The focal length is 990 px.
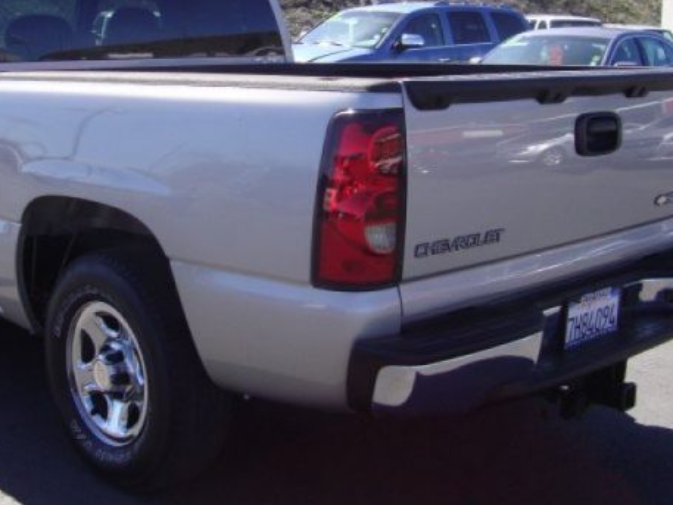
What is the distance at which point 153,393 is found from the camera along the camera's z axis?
3365mm

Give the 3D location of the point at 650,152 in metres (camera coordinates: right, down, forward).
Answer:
(1.16, -0.38, 3.81)

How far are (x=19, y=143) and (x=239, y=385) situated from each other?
135 cm

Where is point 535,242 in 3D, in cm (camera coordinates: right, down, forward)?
(65, -4, 335)

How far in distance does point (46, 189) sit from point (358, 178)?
4.62ft

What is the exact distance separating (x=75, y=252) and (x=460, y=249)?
1.68 metres

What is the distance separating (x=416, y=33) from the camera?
14.5 meters

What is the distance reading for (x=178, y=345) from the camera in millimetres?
3316

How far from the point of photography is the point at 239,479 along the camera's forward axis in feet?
12.5

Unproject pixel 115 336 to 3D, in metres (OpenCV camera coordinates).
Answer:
(-0.81, 0.31, 3.60)

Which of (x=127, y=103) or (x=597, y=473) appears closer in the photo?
(x=127, y=103)

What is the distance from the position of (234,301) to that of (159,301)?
43 cm

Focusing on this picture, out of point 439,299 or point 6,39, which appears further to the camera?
point 6,39

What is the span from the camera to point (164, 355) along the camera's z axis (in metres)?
3.30

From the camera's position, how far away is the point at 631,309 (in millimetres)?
3699

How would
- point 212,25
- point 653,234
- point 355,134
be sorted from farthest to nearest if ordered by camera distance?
point 212,25, point 653,234, point 355,134

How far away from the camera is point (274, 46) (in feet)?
17.7

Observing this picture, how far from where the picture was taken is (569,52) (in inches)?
470

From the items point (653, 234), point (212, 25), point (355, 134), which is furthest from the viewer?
point (212, 25)

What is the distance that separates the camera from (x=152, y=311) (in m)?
3.32

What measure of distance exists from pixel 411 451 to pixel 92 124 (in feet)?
6.04

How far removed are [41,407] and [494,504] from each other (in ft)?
6.66

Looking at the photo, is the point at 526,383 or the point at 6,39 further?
the point at 6,39
